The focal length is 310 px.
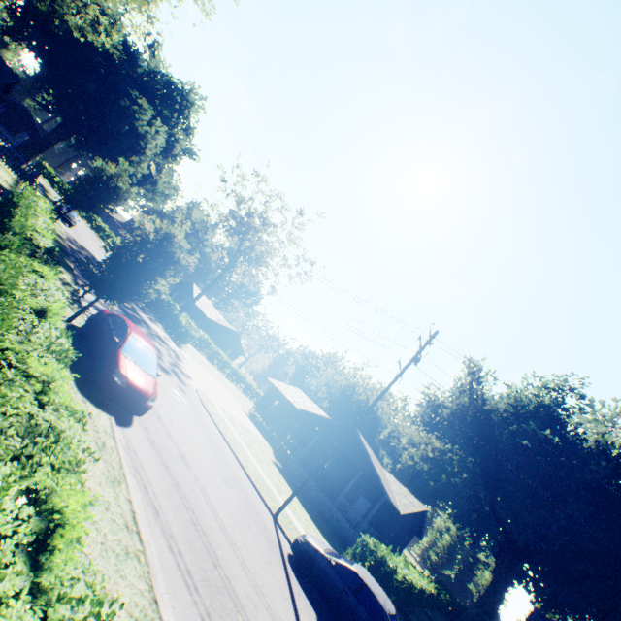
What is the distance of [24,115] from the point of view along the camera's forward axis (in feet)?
194

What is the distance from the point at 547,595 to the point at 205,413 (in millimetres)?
45465

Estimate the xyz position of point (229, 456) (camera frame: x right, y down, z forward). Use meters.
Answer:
(-3.99, 7.19, 15.29)

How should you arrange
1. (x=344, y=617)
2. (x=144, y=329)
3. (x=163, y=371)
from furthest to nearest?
(x=144, y=329) > (x=163, y=371) > (x=344, y=617)

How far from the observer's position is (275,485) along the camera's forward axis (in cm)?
1859

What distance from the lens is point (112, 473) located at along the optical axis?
6.39 metres

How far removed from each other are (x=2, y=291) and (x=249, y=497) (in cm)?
1164

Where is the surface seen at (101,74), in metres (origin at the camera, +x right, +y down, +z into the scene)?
(-25.38, -28.68, 37.69)

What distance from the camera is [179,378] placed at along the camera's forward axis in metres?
19.4

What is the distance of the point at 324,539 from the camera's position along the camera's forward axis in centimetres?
1847

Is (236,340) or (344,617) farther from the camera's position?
(236,340)

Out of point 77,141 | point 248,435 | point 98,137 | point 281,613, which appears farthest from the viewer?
point 77,141

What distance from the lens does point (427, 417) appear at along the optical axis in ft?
160

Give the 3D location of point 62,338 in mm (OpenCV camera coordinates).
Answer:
(-3949, 440, 4945)

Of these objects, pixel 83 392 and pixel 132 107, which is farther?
pixel 132 107

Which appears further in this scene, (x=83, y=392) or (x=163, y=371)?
(x=163, y=371)

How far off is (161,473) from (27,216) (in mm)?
9150

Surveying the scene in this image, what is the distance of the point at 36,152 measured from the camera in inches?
1686

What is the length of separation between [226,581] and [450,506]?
8480cm

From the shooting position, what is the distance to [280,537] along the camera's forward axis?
40.6ft

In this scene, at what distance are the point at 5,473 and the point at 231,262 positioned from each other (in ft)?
132

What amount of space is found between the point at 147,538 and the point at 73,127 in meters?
54.9

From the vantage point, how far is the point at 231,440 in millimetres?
17844
